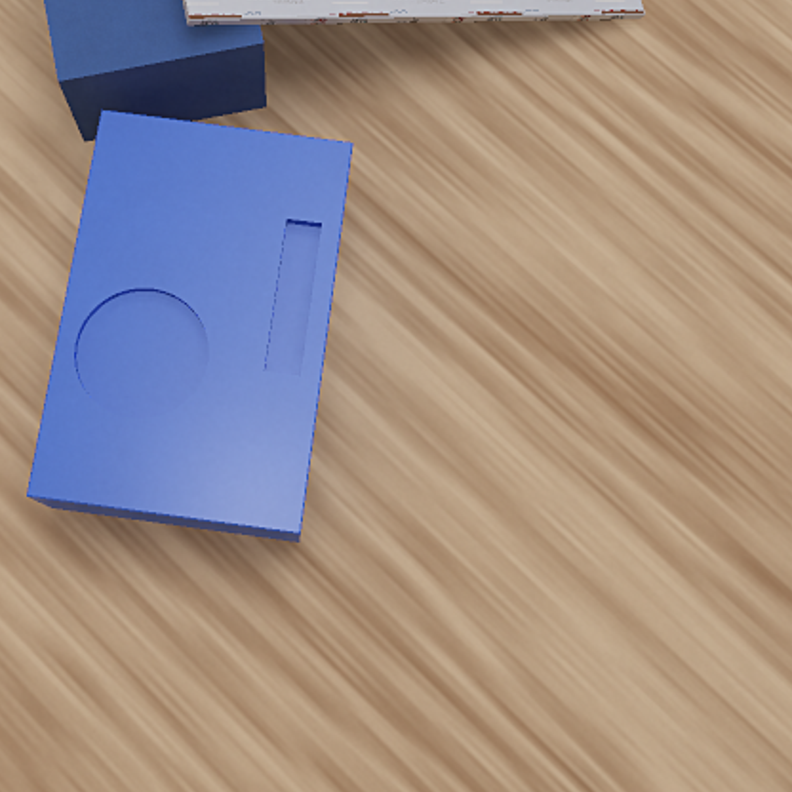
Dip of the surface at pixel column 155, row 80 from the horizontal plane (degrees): 90
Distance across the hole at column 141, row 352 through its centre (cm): 4.2
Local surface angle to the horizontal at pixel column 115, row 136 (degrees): 0
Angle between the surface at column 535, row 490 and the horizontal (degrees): 0
